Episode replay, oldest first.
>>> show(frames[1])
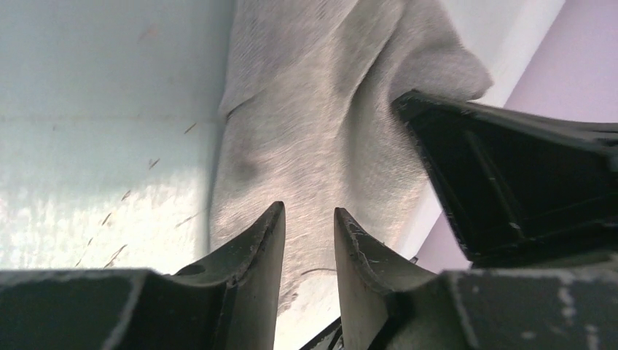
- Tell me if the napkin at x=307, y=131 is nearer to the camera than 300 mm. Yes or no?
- yes
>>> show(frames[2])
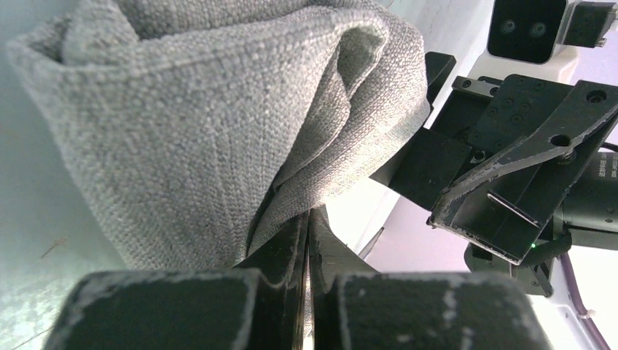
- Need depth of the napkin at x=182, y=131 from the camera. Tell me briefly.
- Depth: 59 mm.
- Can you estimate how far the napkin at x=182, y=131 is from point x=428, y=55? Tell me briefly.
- Straight line: 212 mm.
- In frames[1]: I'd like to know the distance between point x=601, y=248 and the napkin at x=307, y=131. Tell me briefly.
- About 129 mm apart.
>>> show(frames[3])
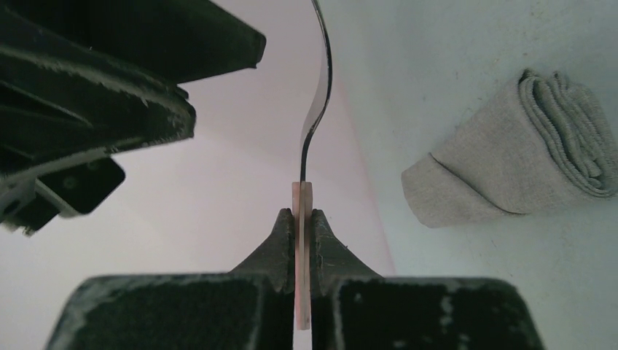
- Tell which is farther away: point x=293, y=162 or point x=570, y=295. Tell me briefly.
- Farther: point x=293, y=162
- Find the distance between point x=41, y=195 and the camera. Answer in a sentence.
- It's roughly 184 mm from the lens.
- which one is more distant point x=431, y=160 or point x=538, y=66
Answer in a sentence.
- The more distant is point x=431, y=160.
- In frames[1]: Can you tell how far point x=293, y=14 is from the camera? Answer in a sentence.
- I'd estimate 112 mm.
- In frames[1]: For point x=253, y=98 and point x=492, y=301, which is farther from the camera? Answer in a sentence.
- The farther one is point x=253, y=98.
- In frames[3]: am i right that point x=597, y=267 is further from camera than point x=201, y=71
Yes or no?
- yes
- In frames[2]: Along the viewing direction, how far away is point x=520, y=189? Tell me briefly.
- Around 162 mm.
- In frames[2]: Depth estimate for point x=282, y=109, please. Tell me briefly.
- 74 mm from the camera.
